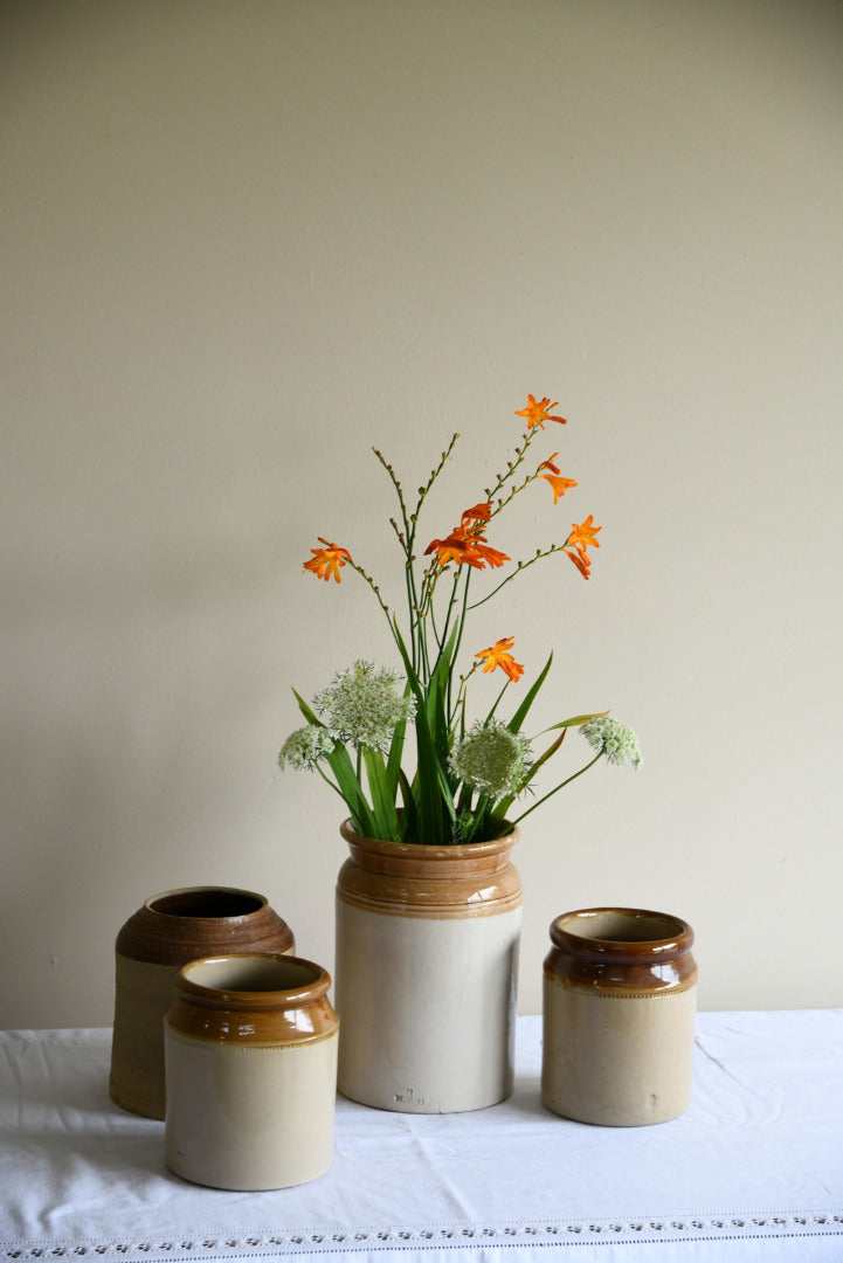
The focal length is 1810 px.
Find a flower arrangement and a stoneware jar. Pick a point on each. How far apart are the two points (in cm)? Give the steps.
Flower arrangement: pixel (434, 683), depth ≈ 169.9 cm
Stoneware jar: pixel (426, 974), depth ≈ 164.3 cm
Gap across the image ≈ 26.2 cm
Depth gap = 169.9 − 164.3 = 5.6 cm
Straight-line distance = √(gap across the image² + depth gap²) = √(26.2² + 5.6²) = 26.8 cm
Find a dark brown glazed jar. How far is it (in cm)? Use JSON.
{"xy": [159, 968], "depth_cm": 163.2}
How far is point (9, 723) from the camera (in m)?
1.905
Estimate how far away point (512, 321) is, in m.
1.960
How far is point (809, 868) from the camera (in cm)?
205.0
